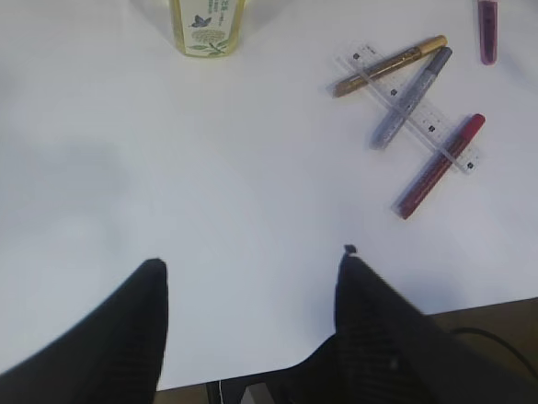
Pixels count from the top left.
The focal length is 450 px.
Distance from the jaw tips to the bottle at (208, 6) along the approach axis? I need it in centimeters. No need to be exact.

26 centimeters in the pointing direction.

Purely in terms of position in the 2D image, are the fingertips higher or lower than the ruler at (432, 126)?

The fingertips are lower in the 2D image.

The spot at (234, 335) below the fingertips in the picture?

Yes.

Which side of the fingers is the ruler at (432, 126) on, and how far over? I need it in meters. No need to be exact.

0.18 meters right.

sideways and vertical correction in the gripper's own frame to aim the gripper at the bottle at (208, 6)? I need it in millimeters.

Shift 31 millimeters left and 65 millimeters up.

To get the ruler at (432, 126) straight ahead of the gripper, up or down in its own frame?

Move the gripper down.

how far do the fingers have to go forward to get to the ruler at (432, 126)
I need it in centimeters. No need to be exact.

Close to 34 centimeters.

